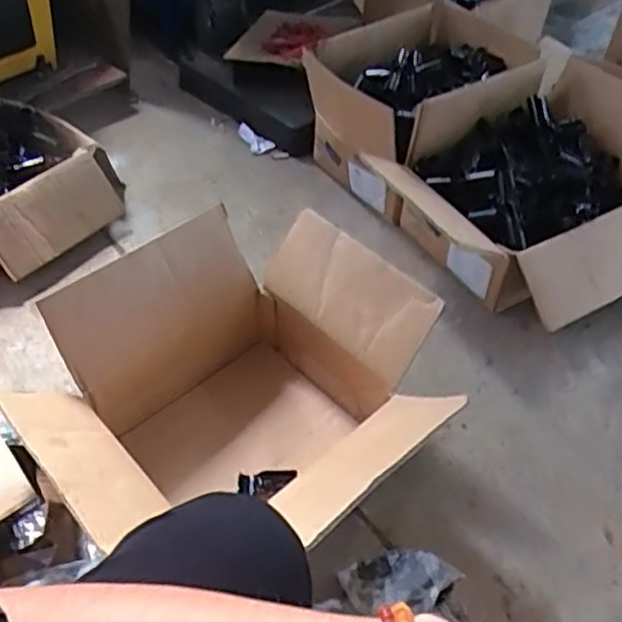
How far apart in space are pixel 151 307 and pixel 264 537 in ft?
1.943

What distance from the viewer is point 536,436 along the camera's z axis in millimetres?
1023

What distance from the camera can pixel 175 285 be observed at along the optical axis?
969 mm

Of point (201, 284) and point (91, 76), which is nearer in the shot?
point (201, 284)

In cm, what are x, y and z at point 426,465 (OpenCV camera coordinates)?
(16.0, 21.5, 96.2)

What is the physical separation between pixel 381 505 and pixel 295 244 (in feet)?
1.270

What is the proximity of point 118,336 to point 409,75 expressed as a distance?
0.767 meters

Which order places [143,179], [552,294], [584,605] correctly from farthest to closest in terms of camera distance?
[143,179], [552,294], [584,605]

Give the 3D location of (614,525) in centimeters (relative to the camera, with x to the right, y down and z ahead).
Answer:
(39.6, 28.0, 91.4)

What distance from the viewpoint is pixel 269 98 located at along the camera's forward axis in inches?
62.31

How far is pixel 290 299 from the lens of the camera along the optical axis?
102.6 centimetres

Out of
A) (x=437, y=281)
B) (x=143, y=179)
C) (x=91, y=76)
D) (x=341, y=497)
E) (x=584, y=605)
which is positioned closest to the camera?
(x=341, y=497)

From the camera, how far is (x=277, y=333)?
1.048 metres

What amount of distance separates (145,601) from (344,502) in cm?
36.4

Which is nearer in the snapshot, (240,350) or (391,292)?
(391,292)

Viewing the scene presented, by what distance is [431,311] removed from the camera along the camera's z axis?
86.2 cm

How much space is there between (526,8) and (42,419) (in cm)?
148.8

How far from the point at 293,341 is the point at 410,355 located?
223 millimetres

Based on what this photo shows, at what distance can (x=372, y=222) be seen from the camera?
139.3cm

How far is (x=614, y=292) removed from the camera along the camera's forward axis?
1143 mm

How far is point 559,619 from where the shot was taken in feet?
2.801

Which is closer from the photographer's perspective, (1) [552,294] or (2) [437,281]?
(1) [552,294]

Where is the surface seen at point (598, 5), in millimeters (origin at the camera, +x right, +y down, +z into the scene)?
(1007, -1072, 2395)
